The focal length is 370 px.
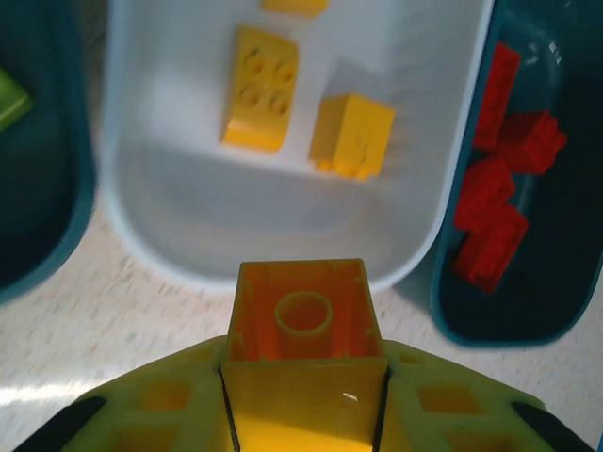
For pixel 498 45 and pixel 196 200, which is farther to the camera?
pixel 498 45

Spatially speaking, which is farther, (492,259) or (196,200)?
(492,259)

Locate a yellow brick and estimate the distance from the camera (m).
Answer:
(303, 315), 0.093 m

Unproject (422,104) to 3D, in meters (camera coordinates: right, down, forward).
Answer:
(0.068, -0.068, 0.204)

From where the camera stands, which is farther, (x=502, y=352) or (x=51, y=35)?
(x=502, y=352)

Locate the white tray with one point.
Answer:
(151, 217)

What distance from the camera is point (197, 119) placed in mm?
194

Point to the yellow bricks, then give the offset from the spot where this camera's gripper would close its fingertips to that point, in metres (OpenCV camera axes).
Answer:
(259, 89), offset (-0.022, -0.103, 0.092)

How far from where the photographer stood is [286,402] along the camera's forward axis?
68mm

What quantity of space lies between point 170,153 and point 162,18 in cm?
6.5

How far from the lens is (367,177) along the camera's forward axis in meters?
0.233

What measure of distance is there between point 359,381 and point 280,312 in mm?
28

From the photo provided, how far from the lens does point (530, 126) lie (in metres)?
0.253

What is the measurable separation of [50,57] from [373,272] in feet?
0.589

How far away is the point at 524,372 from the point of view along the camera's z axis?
36.9cm

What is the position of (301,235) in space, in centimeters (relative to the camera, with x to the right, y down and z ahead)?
(0.0, 0.7, 23.4)

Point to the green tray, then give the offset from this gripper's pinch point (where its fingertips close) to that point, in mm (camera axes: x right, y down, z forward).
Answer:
[38, 188], offset (-123, -51, 75)

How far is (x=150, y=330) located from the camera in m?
0.207

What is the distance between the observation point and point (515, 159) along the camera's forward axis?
0.853ft

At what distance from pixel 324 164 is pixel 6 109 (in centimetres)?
14.7

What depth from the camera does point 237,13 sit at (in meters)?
0.192

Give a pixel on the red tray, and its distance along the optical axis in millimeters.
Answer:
(528, 311), 283 millimeters
